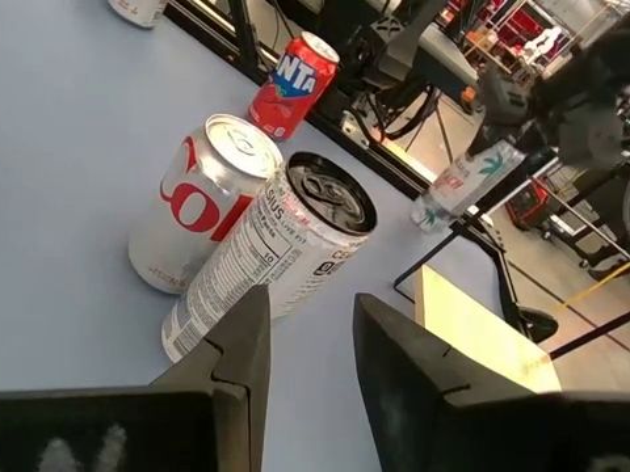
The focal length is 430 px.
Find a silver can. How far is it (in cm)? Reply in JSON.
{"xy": [198, 197], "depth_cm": 25.2}
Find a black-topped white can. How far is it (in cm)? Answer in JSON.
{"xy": [274, 249], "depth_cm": 20.2}
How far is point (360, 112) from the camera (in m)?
0.701
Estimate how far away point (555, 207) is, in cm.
354.0
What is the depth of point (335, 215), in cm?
19.8
